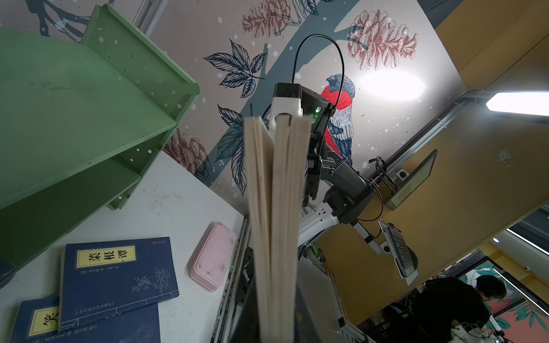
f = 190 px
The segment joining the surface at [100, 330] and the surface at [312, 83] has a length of 783 mm.
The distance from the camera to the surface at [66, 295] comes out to 302 mm.
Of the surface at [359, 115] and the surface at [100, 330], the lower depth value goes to the surface at [100, 330].
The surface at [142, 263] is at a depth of 410 mm.
